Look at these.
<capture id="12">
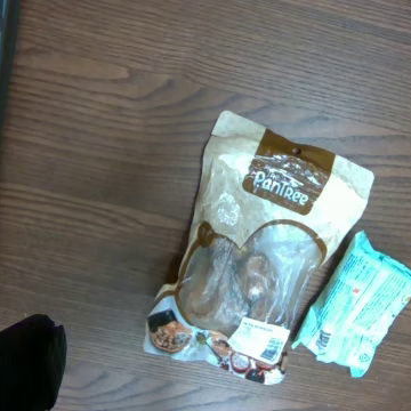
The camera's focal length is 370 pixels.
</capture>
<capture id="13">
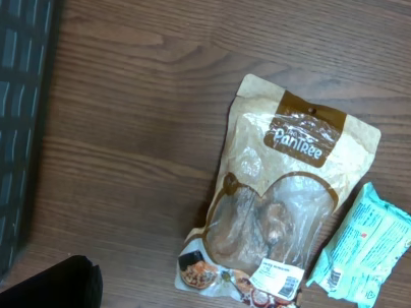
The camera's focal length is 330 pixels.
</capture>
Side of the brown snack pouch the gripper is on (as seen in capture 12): left
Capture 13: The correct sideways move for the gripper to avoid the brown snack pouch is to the left.
